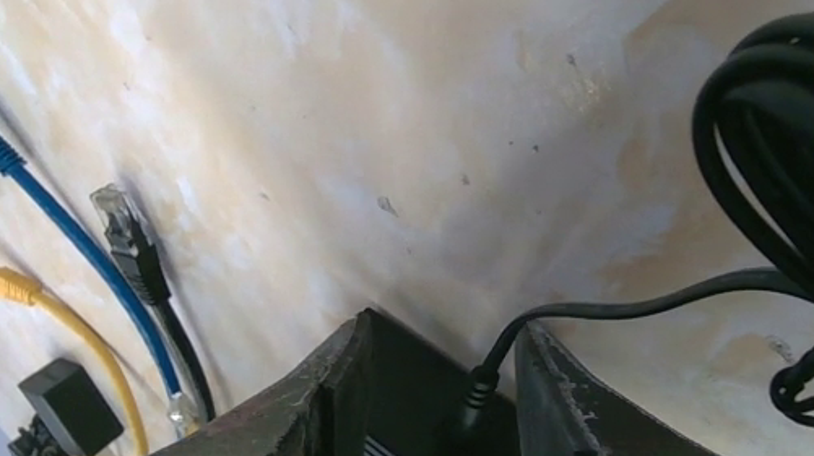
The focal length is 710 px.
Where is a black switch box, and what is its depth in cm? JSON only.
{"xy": [62, 393], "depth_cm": 37.5}
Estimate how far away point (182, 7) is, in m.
0.161
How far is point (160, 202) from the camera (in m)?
0.221
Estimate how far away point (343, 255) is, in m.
0.176
